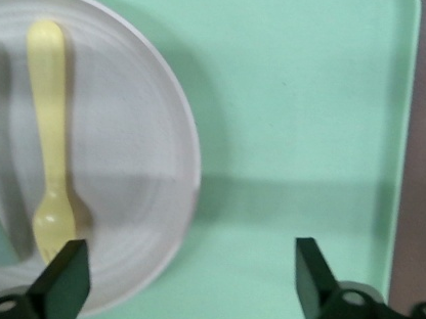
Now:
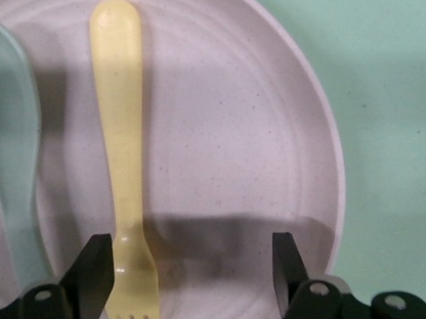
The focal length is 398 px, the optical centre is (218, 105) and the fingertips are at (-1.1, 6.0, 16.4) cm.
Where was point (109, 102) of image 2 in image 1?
[39, 96]
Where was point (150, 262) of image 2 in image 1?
[70, 212]
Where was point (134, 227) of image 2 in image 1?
[59, 186]
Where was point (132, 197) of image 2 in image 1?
[57, 165]
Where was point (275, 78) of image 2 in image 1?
[160, 84]
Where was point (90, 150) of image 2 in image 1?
[27, 129]
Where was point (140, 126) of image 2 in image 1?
[63, 113]
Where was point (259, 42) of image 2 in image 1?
[147, 58]
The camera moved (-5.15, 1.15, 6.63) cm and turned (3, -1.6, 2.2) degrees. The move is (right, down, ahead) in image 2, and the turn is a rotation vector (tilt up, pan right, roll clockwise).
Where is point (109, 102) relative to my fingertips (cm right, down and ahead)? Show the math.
Match in image 1: (39, 96)
Lens distortion: small
With the camera's turn undone = (39, 96) rotated by (-3, 1.6, -2.2) degrees = (52, 123)
Parallax in x = 52 - 109 = -57 px
Pixels from centre = 52 - 218 = -166 px
Depth = (focal length * move right - pixels from centre * move ahead) / parallax = (398 * (-5.15) - (-166) * 6.63) / (-57) = (-2049.7 - (-1100.58)) / (-57) = -949.12 / (-57) = 16.7 cm
Right of the camera = (x - centre x) * depth / focal length = (109 - 218) * 16.7 / 398 = -4.6 cm
Down from the camera = (y - centre y) * depth / focal length = (102 - 105) * 16.7 / 398 = -0.1 cm
From the fingertips = (right, down, depth) - fingertips = (-4.6, -0.1, 16.7) - (-1.1, 6.0, 16.4) = (-3.5, -6.1, 0.3) cm
If I closed now, would that point be between the fingertips? no
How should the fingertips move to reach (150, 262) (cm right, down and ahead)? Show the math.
Match in image 1: (70, 212)
Lens distortion: small
With the camera's turn undone = (70, 212) rotated by (-3, 1.6, -2.2) degrees = (85, 239)
Parallax in x = 85 - 150 = -65 px
Pixels from centre = 85 - 218 = -133 px
Depth = (focal length * move right - pixels from centre * move ahead) / parallax = (398 * (-5.15) - (-133) * 6.63) / (-65) = (-2049.7 - (-881.79)) / (-65) = -1167.91 / (-65) = 18.0 cm
Right of the camera = (x - centre x) * depth / focal length = (150 - 218) * 18.0 / 398 = -3.1 cm
Down from the camera = (y - centre y) * depth / focal length = (262 - 105) * 18.0 / 398 = 7.1 cm
From the fingertips = (right, down, depth) - fingertips = (-3.1, 7.1, 18.0) - (-1.1, 6.0, 16.4) = (-2.0, 1.1, 1.6) cm
If I closed now, would that point be between the fingertips? maybe
